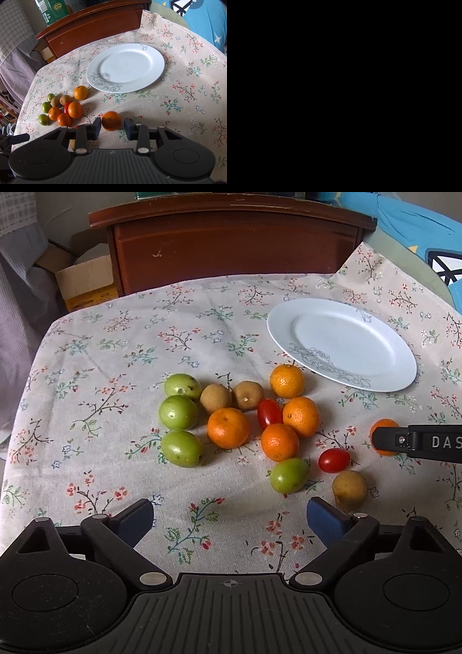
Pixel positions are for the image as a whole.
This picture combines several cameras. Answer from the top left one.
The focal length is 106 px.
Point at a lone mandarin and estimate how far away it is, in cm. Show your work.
Pixel: (111, 120)
Opposite edges: (111, 111), (111, 131)
Apparent size = 131 − 111 = 20 px
Actual size ≈ 3.2 cm
Depth = focal length × actual size / apparent size = 106 × 3.2 / 20 = 17.0 cm
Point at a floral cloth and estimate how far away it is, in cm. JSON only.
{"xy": [141, 102], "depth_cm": 19.3}
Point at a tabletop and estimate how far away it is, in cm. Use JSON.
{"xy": [184, 113], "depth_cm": 15.2}
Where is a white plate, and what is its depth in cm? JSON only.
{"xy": [157, 70], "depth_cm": 21.5}
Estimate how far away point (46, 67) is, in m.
0.419
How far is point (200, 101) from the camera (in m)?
0.151
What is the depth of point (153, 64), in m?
0.236
